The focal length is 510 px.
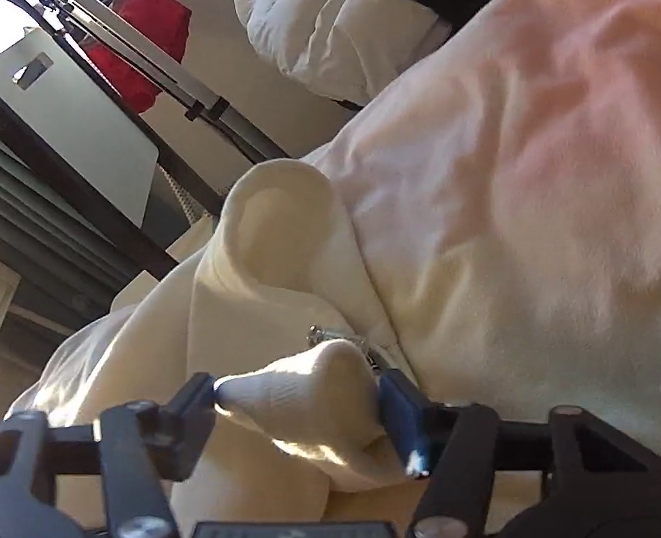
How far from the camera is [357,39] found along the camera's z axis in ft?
2.447

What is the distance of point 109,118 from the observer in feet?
2.890

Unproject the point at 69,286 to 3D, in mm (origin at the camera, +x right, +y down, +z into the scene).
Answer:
(-939, 64, 1665)

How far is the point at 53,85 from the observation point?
74.5cm

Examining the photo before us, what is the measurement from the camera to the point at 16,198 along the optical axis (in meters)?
1.395

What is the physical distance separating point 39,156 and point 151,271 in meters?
0.271

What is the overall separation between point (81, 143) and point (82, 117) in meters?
0.082

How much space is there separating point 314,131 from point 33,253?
3.451 ft

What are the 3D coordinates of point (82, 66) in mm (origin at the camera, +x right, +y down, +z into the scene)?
(-497, -414, 885)

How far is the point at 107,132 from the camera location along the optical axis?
2.794 ft

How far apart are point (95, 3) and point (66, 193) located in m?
0.525

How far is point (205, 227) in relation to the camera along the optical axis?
1.132m

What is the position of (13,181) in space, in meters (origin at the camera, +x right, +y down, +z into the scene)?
(-1.006, -0.283, 1.379)

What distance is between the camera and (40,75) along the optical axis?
0.722 metres

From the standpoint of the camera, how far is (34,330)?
173.7 centimetres

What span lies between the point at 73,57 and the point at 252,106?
0.614 m

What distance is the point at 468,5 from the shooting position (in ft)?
2.281
